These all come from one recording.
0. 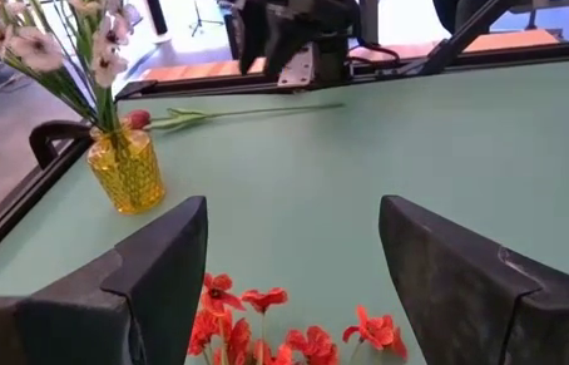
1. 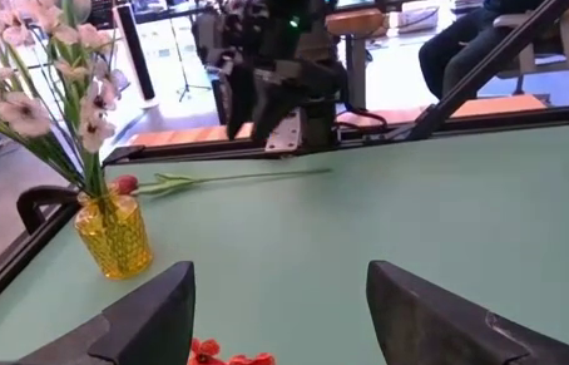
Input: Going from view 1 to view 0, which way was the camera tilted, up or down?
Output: down
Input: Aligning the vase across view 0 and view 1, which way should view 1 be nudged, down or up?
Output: up
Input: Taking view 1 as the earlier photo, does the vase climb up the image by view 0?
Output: yes
